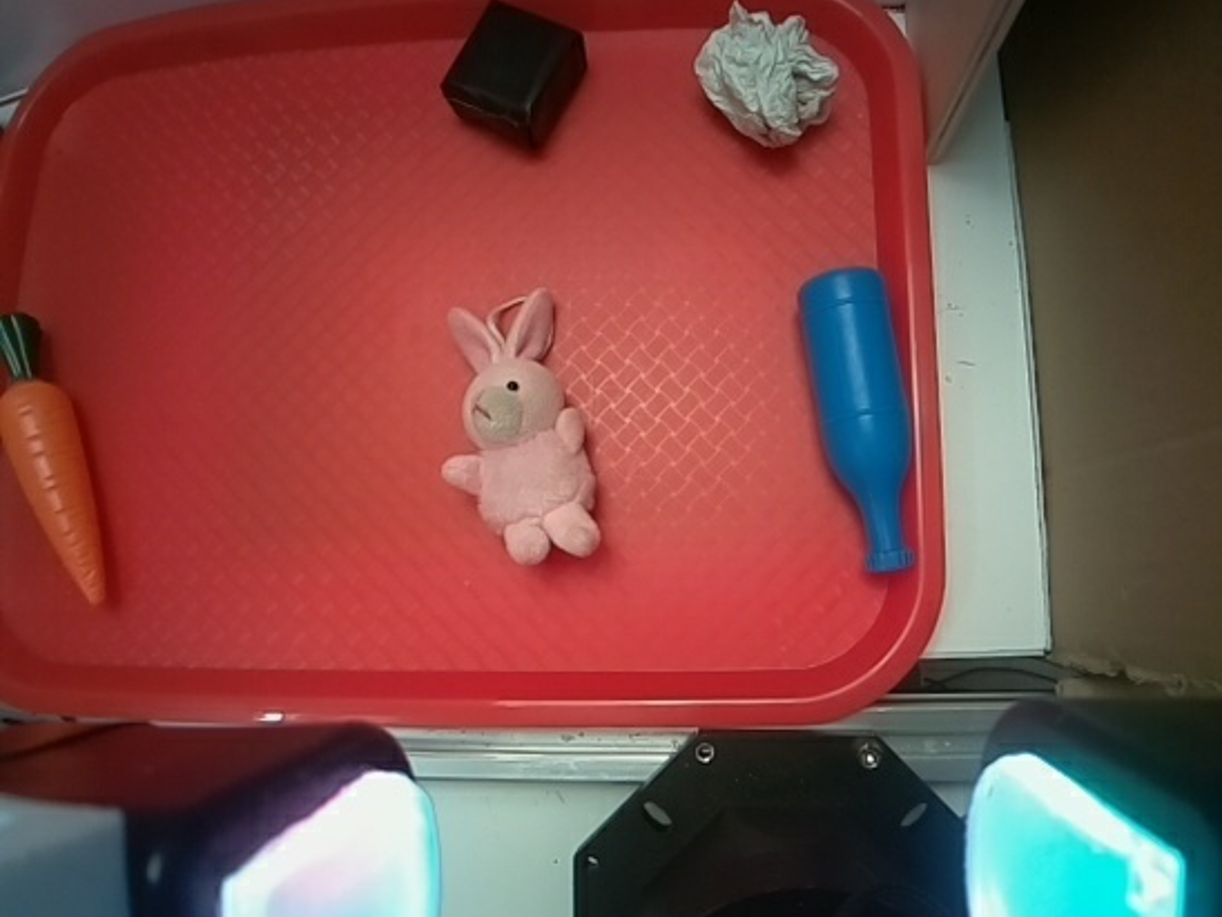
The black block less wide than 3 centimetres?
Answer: Nope
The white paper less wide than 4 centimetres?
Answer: Nope
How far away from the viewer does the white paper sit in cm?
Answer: 26.8
